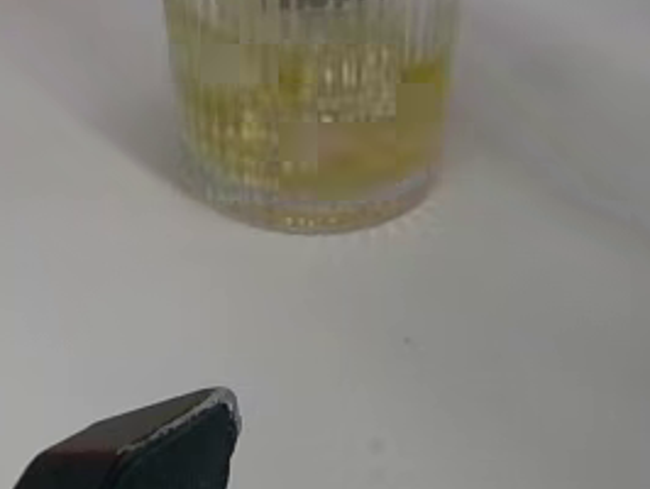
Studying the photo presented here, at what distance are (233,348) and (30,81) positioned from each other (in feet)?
0.414

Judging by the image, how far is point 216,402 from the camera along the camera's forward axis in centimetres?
9.9

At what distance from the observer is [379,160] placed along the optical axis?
0.222 m

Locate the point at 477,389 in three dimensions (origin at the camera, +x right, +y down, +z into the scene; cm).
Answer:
(3.1, 3.0, 19.6)

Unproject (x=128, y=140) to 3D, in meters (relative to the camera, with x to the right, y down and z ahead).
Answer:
(-0.051, -0.027, 0.269)

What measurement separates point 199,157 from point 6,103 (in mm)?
75

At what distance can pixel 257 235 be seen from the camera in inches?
9.36

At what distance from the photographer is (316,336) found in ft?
0.690

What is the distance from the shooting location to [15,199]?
0.250 m

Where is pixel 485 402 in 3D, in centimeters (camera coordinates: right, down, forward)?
(3.2, 3.2, 19.3)

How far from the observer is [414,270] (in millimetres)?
227

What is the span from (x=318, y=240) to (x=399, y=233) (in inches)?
0.78

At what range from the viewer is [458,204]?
24.7 centimetres

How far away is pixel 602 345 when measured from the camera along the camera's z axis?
0.205m

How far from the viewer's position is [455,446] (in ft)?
0.602

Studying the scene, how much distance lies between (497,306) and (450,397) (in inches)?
1.23
